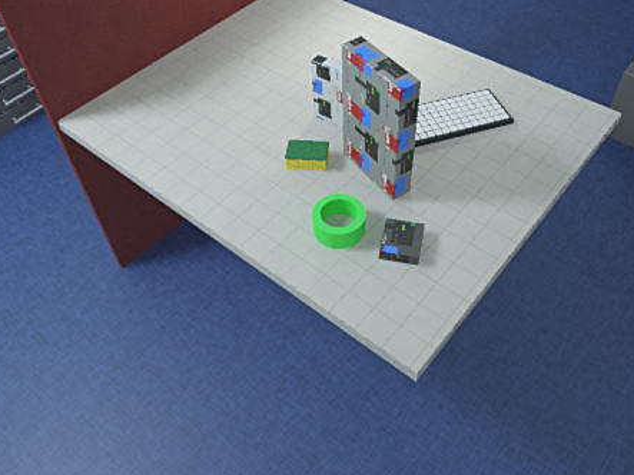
Input: What distance separates the box near 327,89 from the camera? (Unit: m) Digits only.
Output: 1.40
Input: Is the keyboard near 460,116 or is point 420,223 the farther one from the camera?
Output: keyboard near 460,116
Input: What depth does the camera see point 445,119 at? (Unit: m) Digits only.
Output: 1.45
Input: Tell me the distance from the viewpoint to point 318,221. (Unit: m) Digits only.
Output: 1.23
